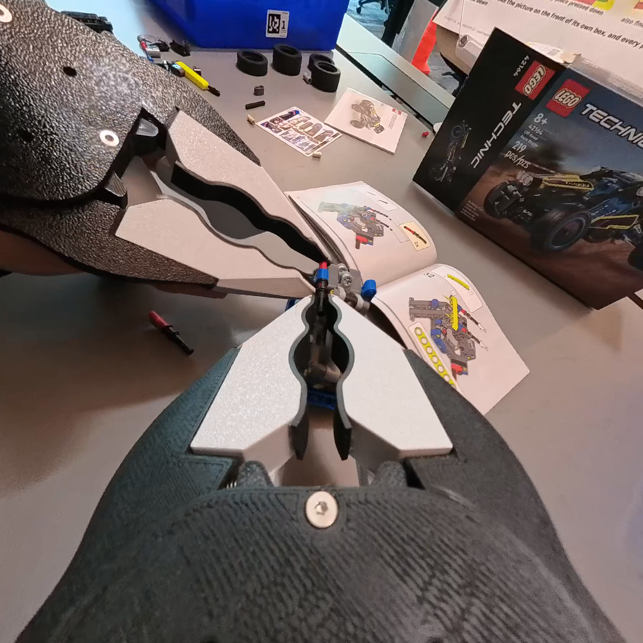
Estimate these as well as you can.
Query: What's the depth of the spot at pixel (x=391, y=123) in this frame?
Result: 40.9 cm.
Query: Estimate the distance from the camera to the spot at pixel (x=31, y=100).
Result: 9.0 cm.
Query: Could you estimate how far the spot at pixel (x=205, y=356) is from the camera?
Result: 17.8 cm.
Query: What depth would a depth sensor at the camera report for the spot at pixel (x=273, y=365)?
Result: 8.7 cm.
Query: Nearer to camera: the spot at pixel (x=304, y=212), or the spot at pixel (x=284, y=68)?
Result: The spot at pixel (x=304, y=212).
